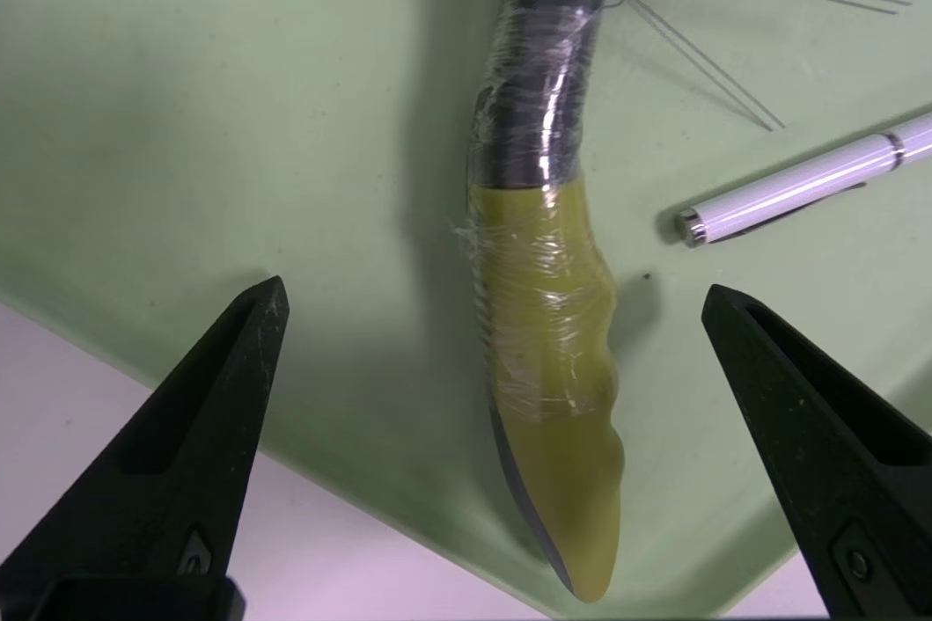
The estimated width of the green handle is 2.6 centimeters.
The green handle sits 11.2 centimeters from the camera.
